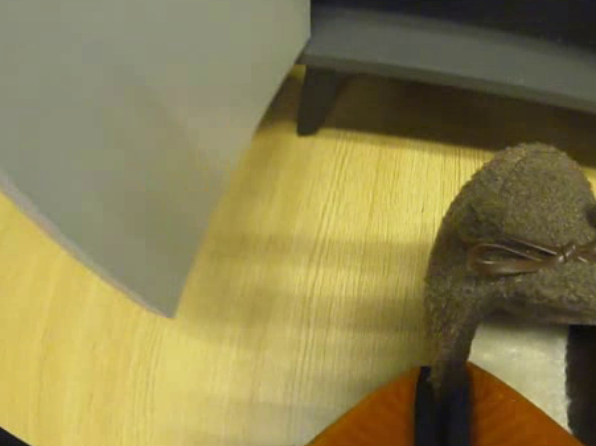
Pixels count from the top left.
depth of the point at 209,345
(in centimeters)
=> Around 30.7 centimeters
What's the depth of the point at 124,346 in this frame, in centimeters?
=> Around 31.0 centimeters
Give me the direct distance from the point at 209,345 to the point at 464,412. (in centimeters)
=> Around 23.9 centimeters
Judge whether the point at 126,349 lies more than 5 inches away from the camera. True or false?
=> True
